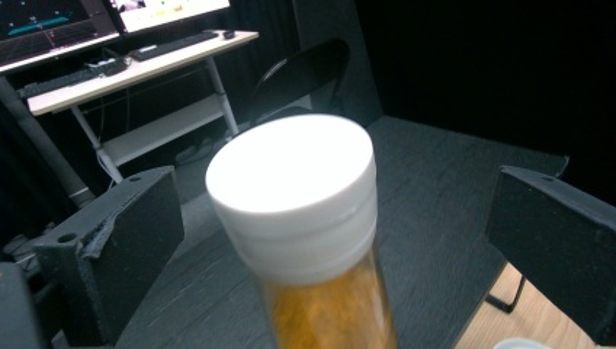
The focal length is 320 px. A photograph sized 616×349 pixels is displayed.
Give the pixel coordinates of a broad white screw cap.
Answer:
[295, 181]

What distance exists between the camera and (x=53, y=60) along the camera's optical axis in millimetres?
1571

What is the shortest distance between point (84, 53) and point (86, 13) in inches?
7.64

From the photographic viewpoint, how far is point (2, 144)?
1480 millimetres

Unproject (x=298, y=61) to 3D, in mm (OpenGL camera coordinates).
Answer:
(-27, 317, -884)

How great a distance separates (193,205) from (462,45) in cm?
131.5

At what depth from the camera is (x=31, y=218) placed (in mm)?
1632

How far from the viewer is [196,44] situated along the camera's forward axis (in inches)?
63.86

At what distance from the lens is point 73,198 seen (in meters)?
1.774

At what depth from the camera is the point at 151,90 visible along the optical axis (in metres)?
1.800

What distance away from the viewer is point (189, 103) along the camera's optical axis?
6.417 ft

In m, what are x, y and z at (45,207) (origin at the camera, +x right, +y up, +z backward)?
(-1.386, -0.171, -1.650)

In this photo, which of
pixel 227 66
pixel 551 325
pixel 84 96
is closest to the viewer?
pixel 551 325

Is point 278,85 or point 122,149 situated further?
point 122,149

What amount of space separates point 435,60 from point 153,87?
1.534 metres

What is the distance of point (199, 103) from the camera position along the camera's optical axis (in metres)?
1.899

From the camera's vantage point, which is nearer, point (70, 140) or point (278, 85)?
point (278, 85)

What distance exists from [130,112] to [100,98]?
0.154 metres
